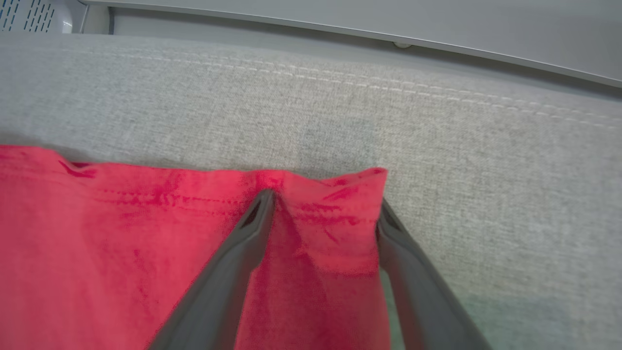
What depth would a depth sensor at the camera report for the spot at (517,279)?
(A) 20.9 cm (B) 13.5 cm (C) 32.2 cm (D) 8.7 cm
D
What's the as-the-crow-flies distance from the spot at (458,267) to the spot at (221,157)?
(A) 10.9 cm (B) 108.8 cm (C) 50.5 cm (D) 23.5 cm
A
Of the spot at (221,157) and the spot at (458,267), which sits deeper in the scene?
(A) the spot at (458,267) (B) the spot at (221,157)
B
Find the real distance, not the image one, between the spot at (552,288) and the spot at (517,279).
1.4 cm.
